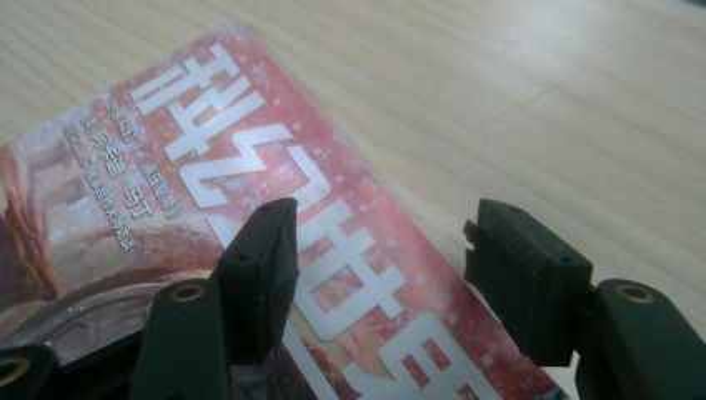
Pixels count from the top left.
how much further is pixel (115, 22) than pixel (528, 105) from the cam
[a] 2.2 inches
[b] 1.0 inches
[c] 4.9 inches
Answer:
[b] 1.0 inches
In this image, which is closer: pixel (517, 330) or pixel (635, 179)?
[a] pixel (517, 330)
[b] pixel (635, 179)
Answer:
[a] pixel (517, 330)
How far is pixel (325, 320) to pixel (668, 82)?
[a] 6.2 inches
[b] 12.9 inches
[c] 26.7 inches
[d] 55.4 inches
Answer:
[a] 6.2 inches
